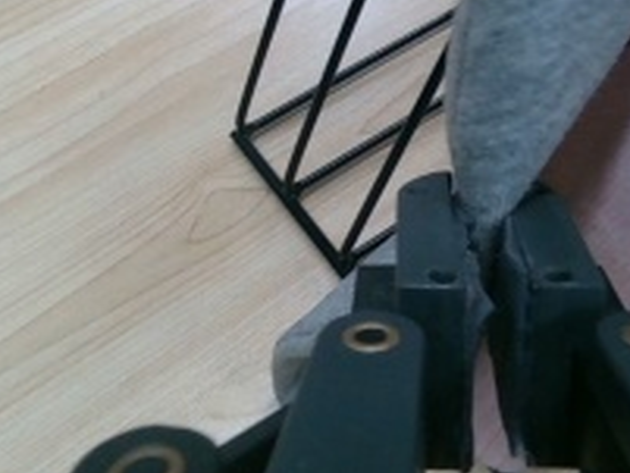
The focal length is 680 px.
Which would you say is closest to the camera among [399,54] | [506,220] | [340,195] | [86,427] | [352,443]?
[352,443]

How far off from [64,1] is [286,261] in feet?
0.491

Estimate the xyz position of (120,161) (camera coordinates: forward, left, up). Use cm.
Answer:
(23.8, 6.5, 2.6)

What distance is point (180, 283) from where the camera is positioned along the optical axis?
21.5cm

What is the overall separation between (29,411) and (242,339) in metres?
0.060

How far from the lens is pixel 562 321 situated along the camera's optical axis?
7.5 cm

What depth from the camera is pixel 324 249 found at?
213 mm

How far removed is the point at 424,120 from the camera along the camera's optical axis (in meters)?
0.236

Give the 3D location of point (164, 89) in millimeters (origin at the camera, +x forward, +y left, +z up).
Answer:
(252, 54, 54)

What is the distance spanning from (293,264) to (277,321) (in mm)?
19

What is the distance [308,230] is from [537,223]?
0.131m

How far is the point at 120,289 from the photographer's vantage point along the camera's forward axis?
8.51 inches

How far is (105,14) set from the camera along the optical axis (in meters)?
0.272

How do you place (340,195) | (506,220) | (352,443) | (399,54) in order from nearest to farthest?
(352,443), (506,220), (340,195), (399,54)

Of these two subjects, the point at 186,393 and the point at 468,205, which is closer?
the point at 468,205

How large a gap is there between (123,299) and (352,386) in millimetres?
162

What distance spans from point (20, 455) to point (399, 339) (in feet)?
0.521

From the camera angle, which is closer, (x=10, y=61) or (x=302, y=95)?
(x=302, y=95)

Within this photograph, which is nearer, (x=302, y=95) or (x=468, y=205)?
(x=468, y=205)

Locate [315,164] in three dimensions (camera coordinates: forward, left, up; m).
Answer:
(0.230, -0.001, 0.025)

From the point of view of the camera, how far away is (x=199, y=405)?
197 millimetres

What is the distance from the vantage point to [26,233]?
228 millimetres

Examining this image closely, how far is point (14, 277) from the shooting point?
0.221 meters
